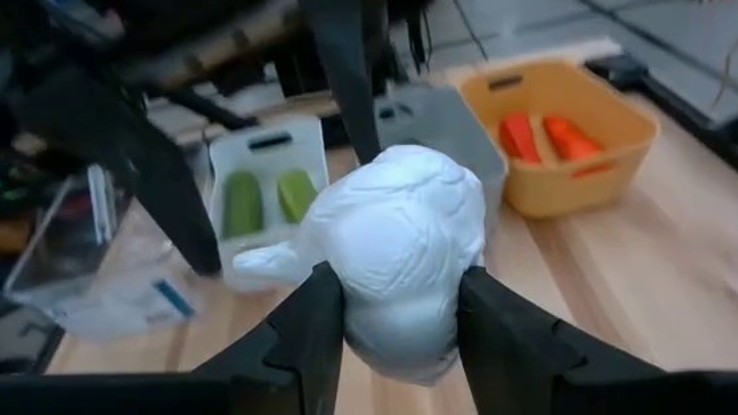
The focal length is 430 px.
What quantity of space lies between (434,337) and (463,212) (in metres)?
0.029

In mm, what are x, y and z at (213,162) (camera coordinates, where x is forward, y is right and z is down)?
(513, -188, -54)

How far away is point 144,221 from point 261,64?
46.9 centimetres

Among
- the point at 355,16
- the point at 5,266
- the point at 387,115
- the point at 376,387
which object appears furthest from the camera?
the point at 5,266

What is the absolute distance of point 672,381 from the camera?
1.60 inches

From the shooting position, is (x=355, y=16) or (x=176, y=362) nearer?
(x=355, y=16)

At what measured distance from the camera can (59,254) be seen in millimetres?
431

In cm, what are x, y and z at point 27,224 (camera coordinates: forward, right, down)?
(100.0, -82.3, 4.0)

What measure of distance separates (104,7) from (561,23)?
3368 mm

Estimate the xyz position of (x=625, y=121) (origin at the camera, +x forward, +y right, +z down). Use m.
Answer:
(0.445, 0.263, -0.088)

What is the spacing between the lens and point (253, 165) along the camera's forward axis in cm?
54.7

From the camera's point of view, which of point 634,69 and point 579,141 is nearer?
point 579,141

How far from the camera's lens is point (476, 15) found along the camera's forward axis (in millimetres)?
3336

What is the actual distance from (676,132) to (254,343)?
0.604m

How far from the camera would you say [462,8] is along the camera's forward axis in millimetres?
3492

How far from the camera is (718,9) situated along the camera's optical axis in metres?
2.714

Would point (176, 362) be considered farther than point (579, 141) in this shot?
No

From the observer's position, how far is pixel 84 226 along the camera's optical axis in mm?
498

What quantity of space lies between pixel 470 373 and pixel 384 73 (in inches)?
19.77

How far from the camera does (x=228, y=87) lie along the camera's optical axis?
175mm

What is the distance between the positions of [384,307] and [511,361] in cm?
2.9

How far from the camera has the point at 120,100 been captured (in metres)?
0.138

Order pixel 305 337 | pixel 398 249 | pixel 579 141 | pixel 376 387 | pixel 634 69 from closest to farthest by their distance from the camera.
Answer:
pixel 305 337, pixel 398 249, pixel 376 387, pixel 579 141, pixel 634 69
